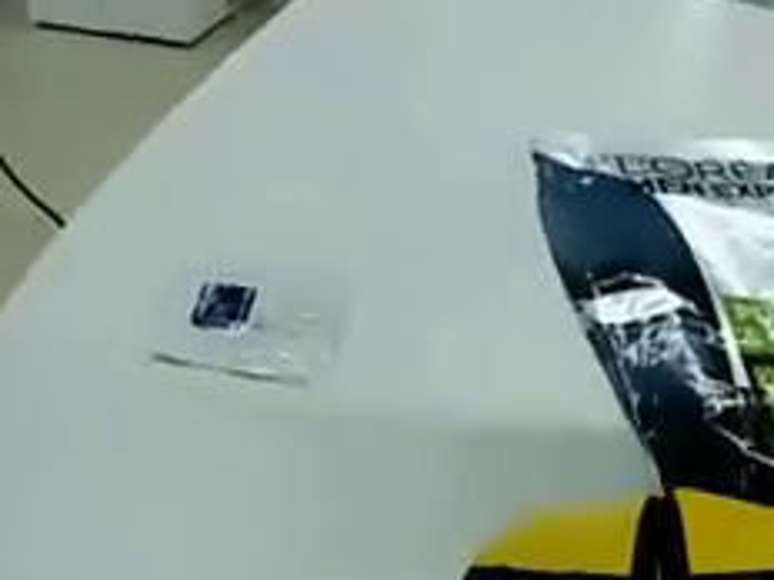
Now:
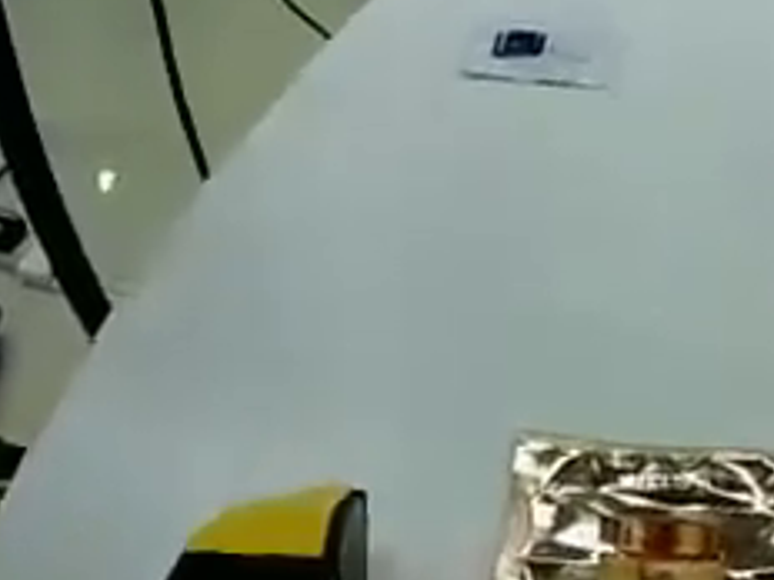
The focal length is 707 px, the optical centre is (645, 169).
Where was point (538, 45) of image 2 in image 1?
[244, 308]
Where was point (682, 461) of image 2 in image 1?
out of view
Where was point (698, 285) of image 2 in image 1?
out of view
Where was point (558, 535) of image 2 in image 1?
out of view
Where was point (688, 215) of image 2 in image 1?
out of view
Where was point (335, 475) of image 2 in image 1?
out of view
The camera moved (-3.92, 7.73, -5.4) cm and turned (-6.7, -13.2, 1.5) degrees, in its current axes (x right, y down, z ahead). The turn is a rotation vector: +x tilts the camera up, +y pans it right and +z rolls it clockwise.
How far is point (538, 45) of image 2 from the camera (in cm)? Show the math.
In image 1: (244, 308)
Lens distortion: too large to triangulate
Depth ≈ 30.9 cm
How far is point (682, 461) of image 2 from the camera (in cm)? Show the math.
In image 1: out of view, so can't triangulate
Depth ≈ 14.4 cm
